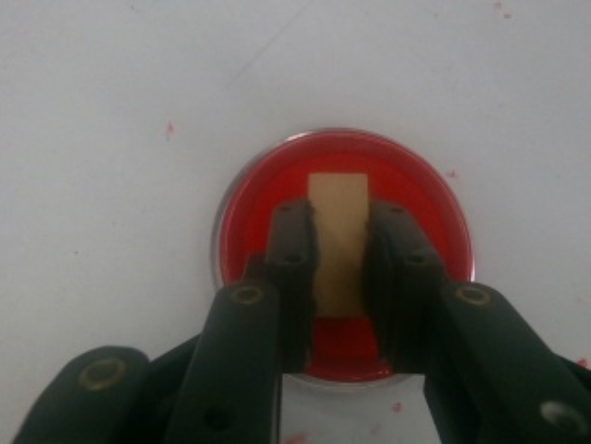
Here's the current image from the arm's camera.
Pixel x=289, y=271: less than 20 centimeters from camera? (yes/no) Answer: yes
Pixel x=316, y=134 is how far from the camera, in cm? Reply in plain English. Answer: It's 12.7 centimeters away.
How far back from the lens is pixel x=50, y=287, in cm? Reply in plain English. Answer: Roughly 12.3 centimeters from the viewpoint.
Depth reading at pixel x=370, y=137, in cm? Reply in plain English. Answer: Its depth is about 12.8 centimeters.
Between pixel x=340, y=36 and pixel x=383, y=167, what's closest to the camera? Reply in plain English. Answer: Pixel x=383, y=167 is in front.
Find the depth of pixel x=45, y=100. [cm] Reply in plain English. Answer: The depth is 13.9 centimeters.
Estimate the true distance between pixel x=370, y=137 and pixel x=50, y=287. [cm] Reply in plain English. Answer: Best guess: 10.9 centimeters.
